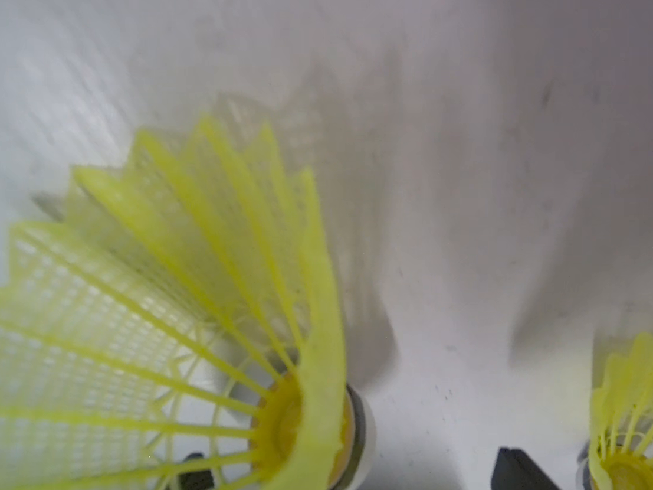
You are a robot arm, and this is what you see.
How far away from the viewer does point (485, 239) sit? A rough figure will do.
Roughly 8 cm.
Looking at this photo, what's the depth of point (456, 471)? A rough figure will do.
Roughly 14 cm.
Point (551, 408) and point (491, 195): which is further from the camera?
Point (551, 408).
depth from camera for point (250, 327)
A rough figure will do.
Roughly 9 cm.
Quick check: how far is point (551, 408) from point (482, 280)? A rough figure will do.
Roughly 7 cm.
Estimate how far from the lens point (542, 19) is. A rough figure will do.
Roughly 6 cm.
